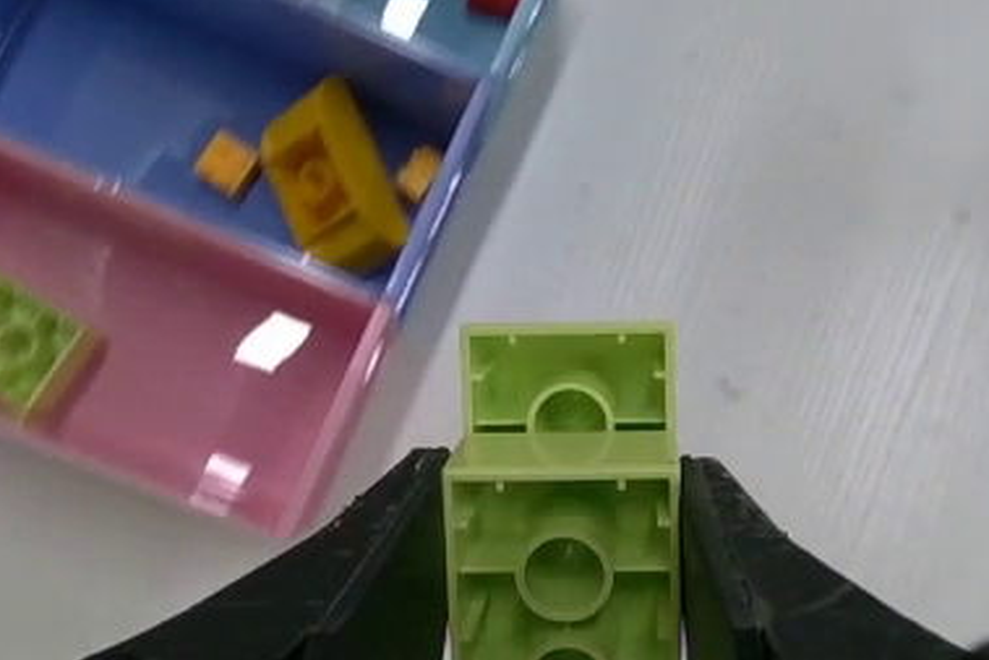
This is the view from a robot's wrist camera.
Input: Depth to the yellow-orange lego at 324,168, please.
1. 49cm
2. 34cm
Output: 2.
Input: Quick check: the yellow-orange lego at 324,168 wider than 1.6cm?
1. Yes
2. No
Output: 1.
Input: Quick question, how long is the yellow-orange lego at 324,168?
1. 6cm
2. 2cm
3. 4cm
4. 10cm
Output: 1.
